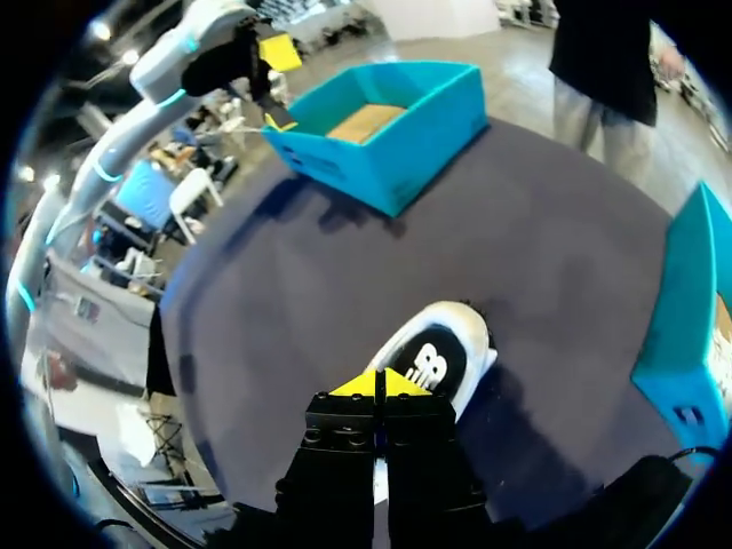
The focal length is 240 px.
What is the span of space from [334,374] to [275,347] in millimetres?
117

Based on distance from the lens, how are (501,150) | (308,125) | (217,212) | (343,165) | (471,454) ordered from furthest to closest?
(217,212), (308,125), (501,150), (343,165), (471,454)

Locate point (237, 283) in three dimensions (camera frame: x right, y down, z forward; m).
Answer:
(-0.299, 0.004, 0.434)

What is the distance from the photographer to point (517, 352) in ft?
0.76

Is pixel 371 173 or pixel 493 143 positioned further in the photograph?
pixel 493 143

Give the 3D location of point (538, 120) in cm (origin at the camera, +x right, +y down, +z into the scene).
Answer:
(126.2, -130.0, 131.5)

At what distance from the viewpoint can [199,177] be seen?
1097 millimetres

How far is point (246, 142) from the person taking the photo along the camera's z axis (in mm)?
2921

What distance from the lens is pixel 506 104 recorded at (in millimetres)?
1494

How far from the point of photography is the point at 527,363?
224mm

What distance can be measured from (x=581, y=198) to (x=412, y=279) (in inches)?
11.99

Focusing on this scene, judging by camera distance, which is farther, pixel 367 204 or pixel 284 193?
pixel 284 193

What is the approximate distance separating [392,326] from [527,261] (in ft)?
0.63

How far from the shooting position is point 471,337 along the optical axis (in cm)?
16.8

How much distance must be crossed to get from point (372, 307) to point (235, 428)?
1.101ft

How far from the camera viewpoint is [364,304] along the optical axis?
0.32 metres

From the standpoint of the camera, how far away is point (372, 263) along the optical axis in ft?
1.11

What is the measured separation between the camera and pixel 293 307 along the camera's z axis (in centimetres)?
35.8

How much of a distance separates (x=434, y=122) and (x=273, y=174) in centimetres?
46.2

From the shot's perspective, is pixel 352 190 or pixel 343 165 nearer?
pixel 343 165

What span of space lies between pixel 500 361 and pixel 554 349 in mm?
69

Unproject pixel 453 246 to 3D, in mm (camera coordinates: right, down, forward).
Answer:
(95, -46, 308)

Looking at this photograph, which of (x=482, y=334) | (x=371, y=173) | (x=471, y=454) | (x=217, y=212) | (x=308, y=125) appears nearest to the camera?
(x=482, y=334)
